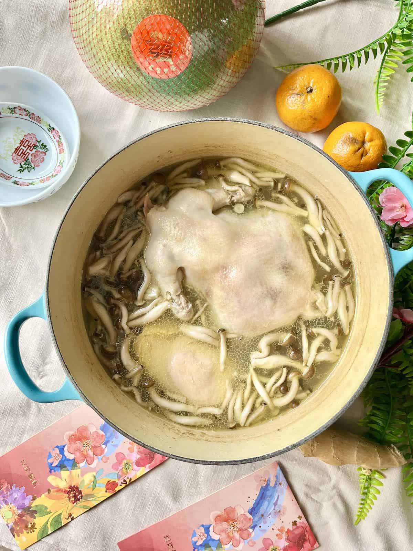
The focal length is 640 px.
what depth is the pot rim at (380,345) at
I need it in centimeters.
51.7 centimeters
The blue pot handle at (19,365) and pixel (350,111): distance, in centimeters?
38.3 centimeters
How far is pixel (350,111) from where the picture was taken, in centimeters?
61.4 centimeters
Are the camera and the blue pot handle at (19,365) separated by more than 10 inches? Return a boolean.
True
